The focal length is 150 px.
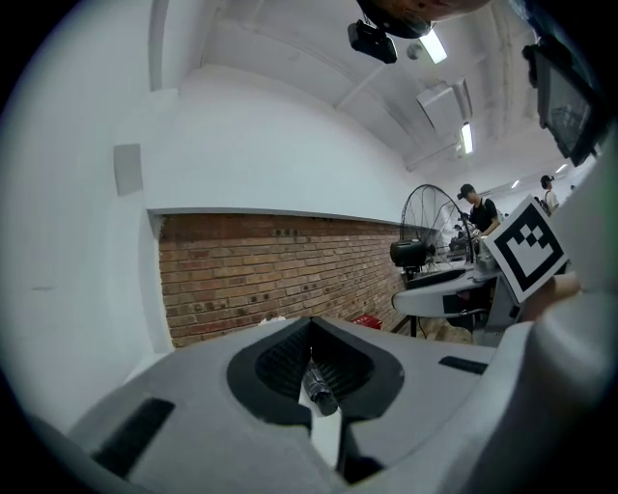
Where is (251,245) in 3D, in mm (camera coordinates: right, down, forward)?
(-369, -3, 885)

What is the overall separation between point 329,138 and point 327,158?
0.354 m

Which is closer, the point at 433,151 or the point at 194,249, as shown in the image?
the point at 194,249

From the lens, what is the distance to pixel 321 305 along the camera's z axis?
3.498 feet

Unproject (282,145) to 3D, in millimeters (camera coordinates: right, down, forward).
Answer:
(-210, -776, 978)

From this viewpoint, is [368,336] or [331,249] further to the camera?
[331,249]

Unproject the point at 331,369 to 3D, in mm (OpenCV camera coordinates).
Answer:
(14, 80, 78)

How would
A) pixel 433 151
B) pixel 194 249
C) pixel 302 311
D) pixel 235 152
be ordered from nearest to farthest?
pixel 194 249 < pixel 235 152 < pixel 302 311 < pixel 433 151

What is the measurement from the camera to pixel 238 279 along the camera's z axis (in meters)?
0.803

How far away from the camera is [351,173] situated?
55.23 inches

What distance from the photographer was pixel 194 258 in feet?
2.259

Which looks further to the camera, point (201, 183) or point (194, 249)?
point (194, 249)

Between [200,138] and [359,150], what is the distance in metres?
1.766

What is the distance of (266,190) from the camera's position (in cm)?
84.6

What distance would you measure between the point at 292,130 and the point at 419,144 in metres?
3.211

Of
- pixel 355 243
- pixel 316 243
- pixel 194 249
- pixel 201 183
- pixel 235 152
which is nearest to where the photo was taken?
pixel 201 183

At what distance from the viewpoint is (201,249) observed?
718 mm

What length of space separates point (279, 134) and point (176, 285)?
125.8cm

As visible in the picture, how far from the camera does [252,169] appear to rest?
815 millimetres

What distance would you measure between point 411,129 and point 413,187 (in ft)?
4.069

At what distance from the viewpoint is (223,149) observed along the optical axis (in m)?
0.726

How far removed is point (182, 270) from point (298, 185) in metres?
0.908

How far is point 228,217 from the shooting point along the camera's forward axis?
834 mm
